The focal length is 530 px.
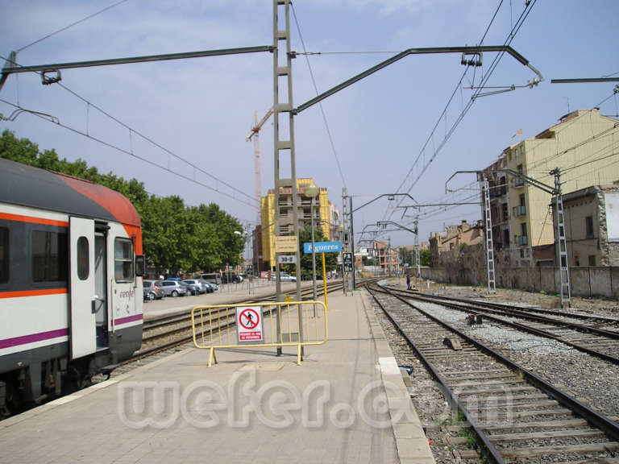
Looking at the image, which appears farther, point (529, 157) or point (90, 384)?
point (529, 157)

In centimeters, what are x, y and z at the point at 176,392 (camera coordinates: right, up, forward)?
(-189, -228, 750)

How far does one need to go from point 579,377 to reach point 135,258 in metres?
8.02

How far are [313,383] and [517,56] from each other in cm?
714

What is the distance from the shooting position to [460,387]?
845 cm

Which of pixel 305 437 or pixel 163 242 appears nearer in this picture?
pixel 305 437

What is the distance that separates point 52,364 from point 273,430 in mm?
3662

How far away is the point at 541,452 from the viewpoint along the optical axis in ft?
17.5

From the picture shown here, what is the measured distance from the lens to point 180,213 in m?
59.7

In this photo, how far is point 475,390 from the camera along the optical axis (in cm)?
820

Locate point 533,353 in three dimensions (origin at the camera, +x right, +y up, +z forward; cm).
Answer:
(480, -260, 1134)

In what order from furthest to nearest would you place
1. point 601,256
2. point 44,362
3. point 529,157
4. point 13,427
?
point 529,157, point 601,256, point 44,362, point 13,427

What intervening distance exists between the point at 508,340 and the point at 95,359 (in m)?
9.85

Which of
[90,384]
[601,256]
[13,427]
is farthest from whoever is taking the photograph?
[601,256]

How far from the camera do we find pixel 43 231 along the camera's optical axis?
716cm

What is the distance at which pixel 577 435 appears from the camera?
5754 millimetres

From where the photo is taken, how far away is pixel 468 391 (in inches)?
319

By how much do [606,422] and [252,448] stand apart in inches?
153

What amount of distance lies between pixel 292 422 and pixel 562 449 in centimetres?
281

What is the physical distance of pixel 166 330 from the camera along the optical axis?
18.3 m

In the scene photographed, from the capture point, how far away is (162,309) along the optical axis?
29.5m

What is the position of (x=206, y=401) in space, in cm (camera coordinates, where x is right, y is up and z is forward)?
(-135, -222, 692)

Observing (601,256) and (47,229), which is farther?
(601,256)
